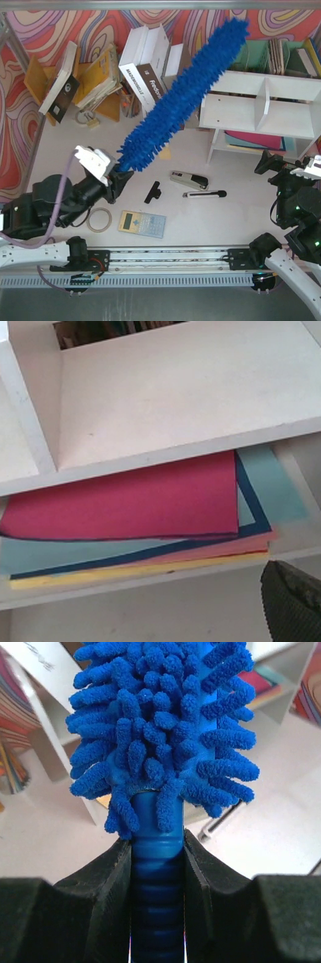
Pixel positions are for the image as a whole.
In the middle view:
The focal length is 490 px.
1. I'd like the distance from the camera to the surface at column 197, row 641. [centimetres]
46.6
2. Distance of the central divider seen at column 24, row 347 from camera < 60 cm? Reply YES or NO.
YES
3. Is the surface at column 317, row 380 nearer the camera than the surface at column 121, row 358, or is it the reverse?
surface at column 317, row 380
4. Between the surface at column 163, row 534 and the surface at column 184, row 392, which is further from where the shot was taken?
surface at column 163, row 534
5. What distance is the surface at column 23, row 618 from the camera at, in centimetres?
50.9
6. Less than 20 cm between the lens and the surface at column 167, row 353? Reply YES or NO.
NO
7. So how far is the surface at column 121, row 358 from the central divider seen at column 24, row 347, in centimetres?
11.8
8. Measure the surface at column 23, row 618 to the surface at column 184, row 392, straight line. [centimetres]
31.9
